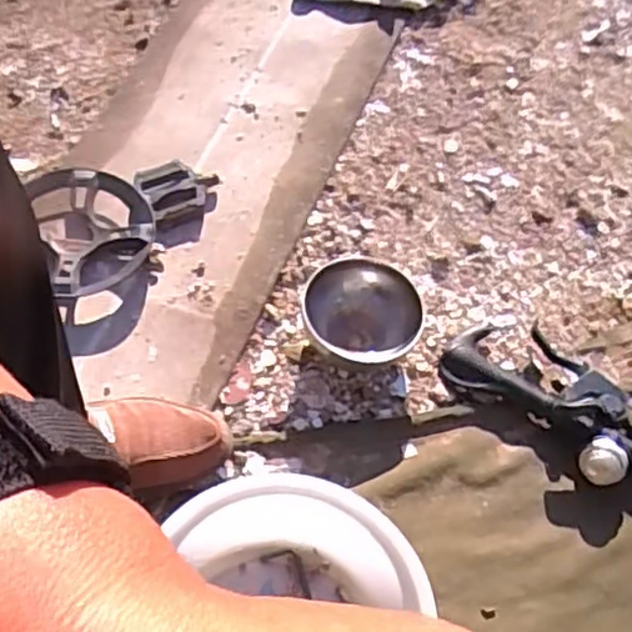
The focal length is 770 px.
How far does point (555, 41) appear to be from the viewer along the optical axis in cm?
108.2

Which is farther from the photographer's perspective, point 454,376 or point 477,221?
point 477,221

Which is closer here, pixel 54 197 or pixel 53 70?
pixel 54 197

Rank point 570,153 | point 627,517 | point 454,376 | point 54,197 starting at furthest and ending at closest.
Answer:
point 570,153 > point 54,197 > point 454,376 > point 627,517

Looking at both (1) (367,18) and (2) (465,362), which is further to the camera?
(1) (367,18)

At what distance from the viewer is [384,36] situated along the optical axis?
1068 mm

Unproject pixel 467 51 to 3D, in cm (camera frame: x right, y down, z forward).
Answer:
(20.1, -34.9, 107.3)

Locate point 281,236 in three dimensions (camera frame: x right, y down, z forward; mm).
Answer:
(-41, -91, 912)

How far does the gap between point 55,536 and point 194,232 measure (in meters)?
0.784

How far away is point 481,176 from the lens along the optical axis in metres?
0.973

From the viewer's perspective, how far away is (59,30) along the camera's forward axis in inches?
43.12

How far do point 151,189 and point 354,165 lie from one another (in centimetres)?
24.8

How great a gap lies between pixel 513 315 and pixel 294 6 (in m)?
0.522

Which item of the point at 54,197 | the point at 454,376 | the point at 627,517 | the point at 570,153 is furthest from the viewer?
the point at 570,153

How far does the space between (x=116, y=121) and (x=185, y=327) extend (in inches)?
12.59

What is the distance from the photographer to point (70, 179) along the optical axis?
0.915 meters

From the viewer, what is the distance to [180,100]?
39.73 inches

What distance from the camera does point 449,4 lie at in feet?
3.632

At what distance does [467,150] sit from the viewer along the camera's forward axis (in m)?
0.991

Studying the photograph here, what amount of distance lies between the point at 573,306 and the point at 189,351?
17.38 inches

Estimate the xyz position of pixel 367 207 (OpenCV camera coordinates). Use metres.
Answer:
(0.062, -0.127, 0.941)

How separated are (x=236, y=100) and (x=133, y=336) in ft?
1.166

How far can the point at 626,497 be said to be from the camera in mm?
758
